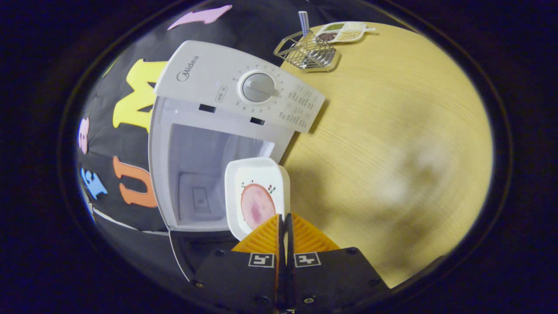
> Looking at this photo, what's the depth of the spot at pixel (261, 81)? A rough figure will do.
14 centimeters
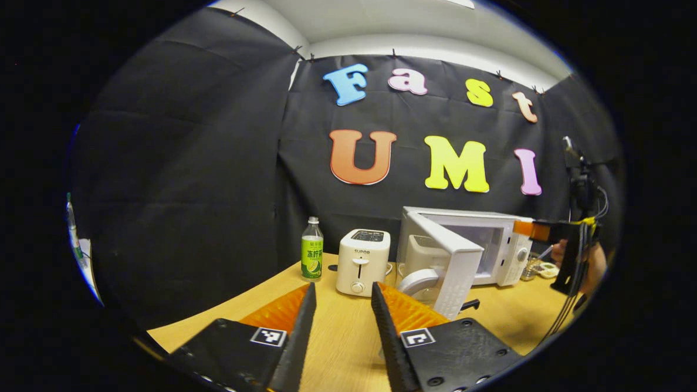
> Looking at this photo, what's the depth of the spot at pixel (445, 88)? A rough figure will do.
80 centimeters
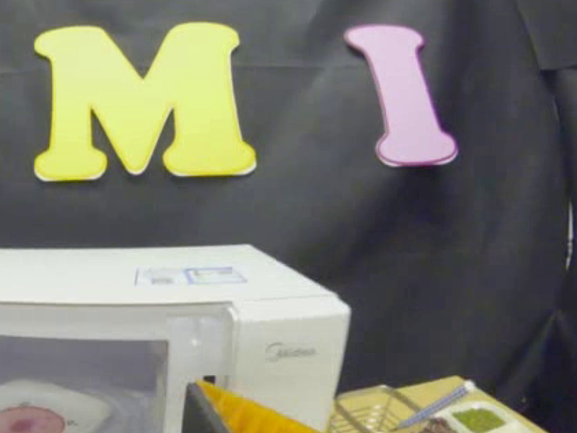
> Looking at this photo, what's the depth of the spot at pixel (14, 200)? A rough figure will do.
55 centimeters
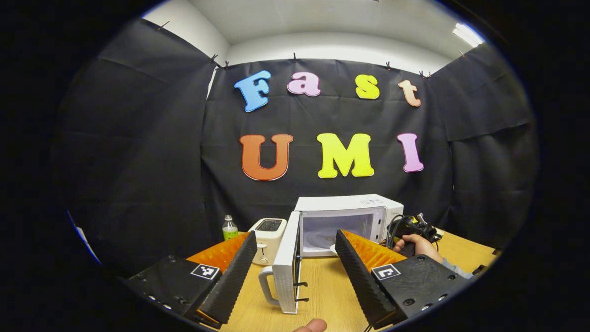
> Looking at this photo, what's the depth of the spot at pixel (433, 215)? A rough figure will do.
79 centimeters
